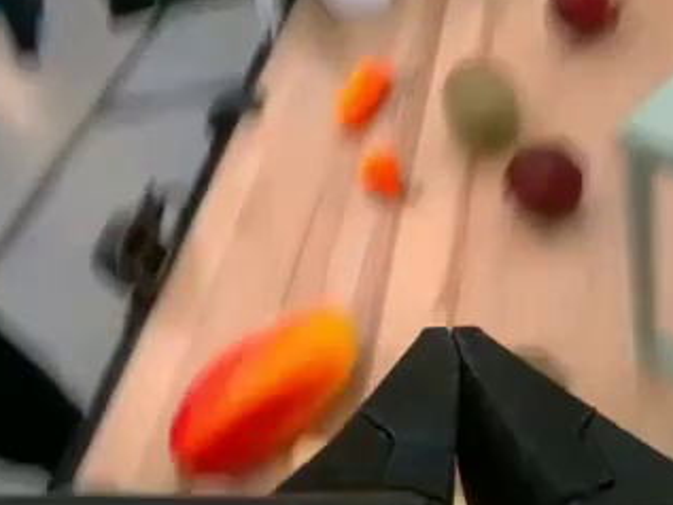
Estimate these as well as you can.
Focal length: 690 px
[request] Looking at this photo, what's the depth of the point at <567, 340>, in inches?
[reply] It's about 14.1 inches away.
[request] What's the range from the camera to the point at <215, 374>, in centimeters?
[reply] Depth: 37.3 centimeters.
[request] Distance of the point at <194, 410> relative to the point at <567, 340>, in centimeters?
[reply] 20.1 centimeters
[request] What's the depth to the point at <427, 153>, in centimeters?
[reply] I'd estimate 49.9 centimeters.
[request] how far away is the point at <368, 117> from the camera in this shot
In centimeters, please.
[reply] The point at <368, 117> sits about 54.8 centimeters away.
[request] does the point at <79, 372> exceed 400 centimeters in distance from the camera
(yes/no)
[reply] no
